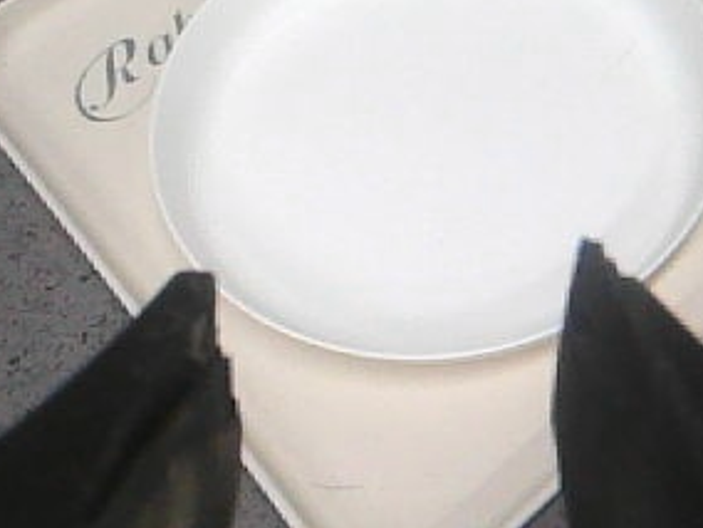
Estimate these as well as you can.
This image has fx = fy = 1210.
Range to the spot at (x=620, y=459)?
0.104 m
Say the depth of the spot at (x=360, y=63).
0.411 m
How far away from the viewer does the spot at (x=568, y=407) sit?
0.123 m
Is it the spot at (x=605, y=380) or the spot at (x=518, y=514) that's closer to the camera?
the spot at (x=605, y=380)
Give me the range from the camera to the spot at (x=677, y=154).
0.368 m
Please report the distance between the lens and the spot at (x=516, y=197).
0.374 m
